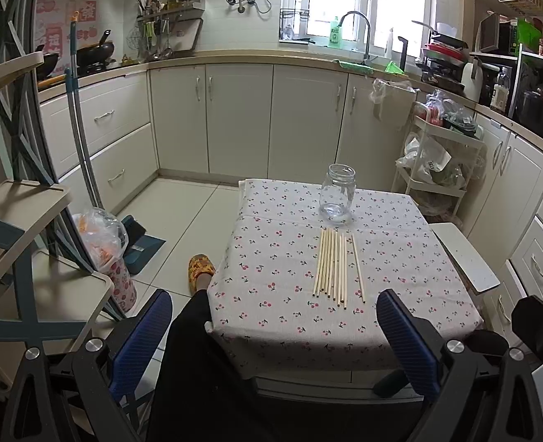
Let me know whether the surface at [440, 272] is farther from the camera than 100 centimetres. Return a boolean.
false
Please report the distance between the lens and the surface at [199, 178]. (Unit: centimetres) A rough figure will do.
159 centimetres
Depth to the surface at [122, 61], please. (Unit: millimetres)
1432 millimetres
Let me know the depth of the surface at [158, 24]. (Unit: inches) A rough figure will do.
51 inches
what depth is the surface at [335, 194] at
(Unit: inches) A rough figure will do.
23 inches
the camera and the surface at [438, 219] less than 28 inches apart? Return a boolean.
false
